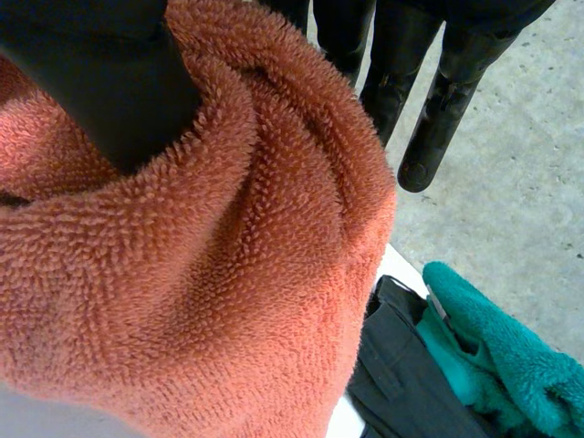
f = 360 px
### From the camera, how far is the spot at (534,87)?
That's 54.2 centimeters.

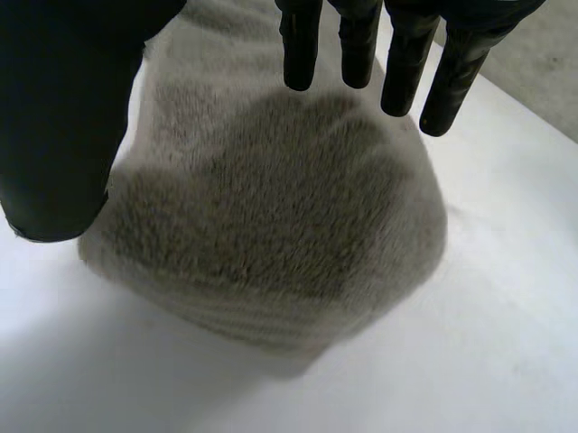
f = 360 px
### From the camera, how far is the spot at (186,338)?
That's 15.5 centimeters.

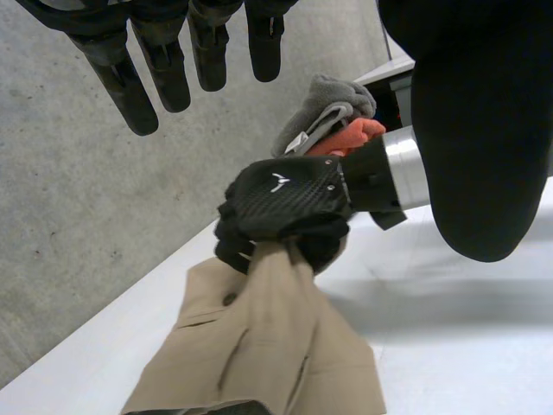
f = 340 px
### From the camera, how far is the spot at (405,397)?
That's 26.5 centimeters.

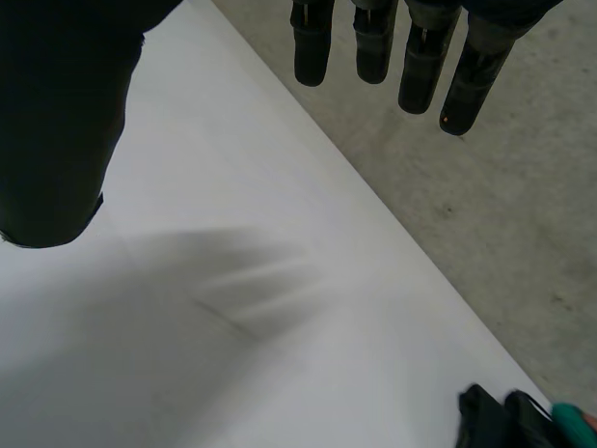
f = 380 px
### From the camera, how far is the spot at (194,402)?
That's 16.3 centimeters.

